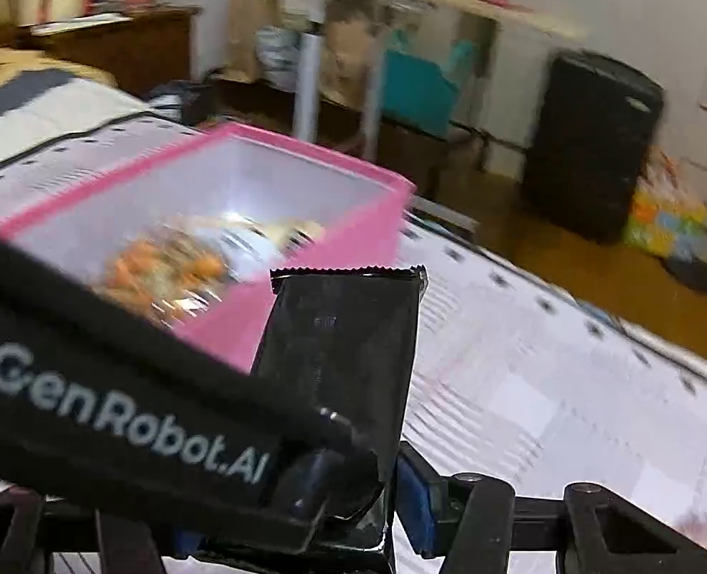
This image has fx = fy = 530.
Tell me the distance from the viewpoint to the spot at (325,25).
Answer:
Around 148.6 cm.
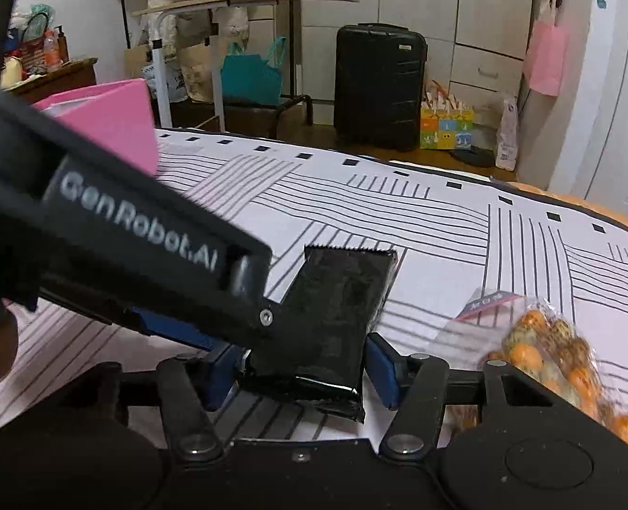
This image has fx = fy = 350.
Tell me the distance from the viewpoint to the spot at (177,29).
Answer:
Around 124.2 cm.
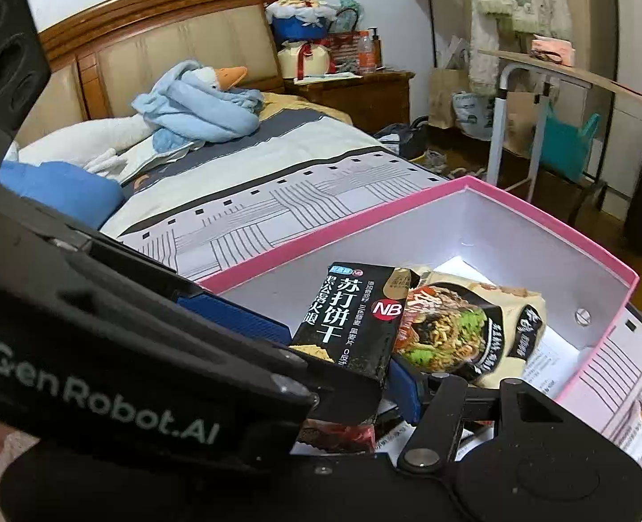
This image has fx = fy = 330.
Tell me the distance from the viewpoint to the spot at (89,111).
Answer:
Around 83.0 cm.
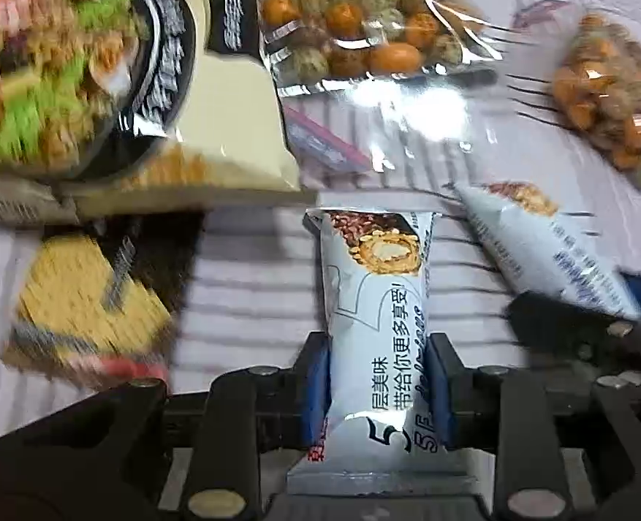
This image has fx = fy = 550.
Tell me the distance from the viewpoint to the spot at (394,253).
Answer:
Around 15.3 cm.
